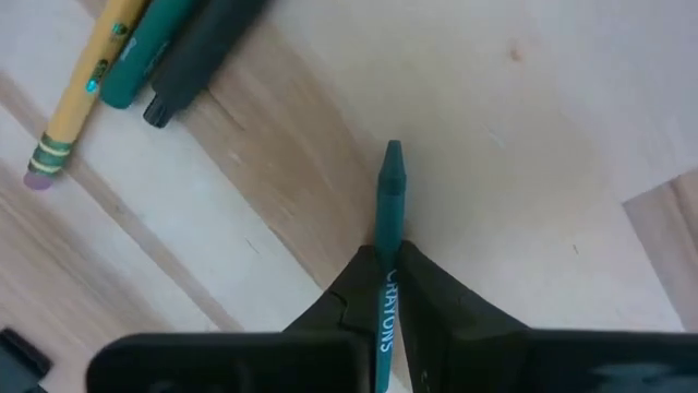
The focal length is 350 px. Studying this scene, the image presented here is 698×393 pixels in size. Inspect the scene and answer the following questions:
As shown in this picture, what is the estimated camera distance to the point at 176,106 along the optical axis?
93 millimetres

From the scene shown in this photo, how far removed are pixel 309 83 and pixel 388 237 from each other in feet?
0.15

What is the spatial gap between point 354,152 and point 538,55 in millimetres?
50

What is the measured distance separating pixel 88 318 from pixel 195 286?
47 mm

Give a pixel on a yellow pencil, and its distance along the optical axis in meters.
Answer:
(84, 97), 0.094 meters

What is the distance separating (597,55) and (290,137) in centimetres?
7.8

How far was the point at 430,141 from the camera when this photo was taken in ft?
0.31

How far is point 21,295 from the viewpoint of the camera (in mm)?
128

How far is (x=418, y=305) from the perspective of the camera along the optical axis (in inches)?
2.92

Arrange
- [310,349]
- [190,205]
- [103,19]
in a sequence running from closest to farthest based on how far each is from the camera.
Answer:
[310,349]
[103,19]
[190,205]

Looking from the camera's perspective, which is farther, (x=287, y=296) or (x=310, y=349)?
(x=287, y=296)

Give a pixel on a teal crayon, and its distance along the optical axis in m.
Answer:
(388,218), 0.098 m

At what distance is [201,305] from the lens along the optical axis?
0.12m

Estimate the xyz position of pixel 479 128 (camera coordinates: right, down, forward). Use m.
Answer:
(0.033, -0.018, 0.092)

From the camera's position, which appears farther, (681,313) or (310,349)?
(681,313)

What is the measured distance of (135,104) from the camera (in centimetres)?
9.7

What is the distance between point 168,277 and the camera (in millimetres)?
119

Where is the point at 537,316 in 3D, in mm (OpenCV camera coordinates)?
(60, 37, 112)

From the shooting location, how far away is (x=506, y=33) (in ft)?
0.27
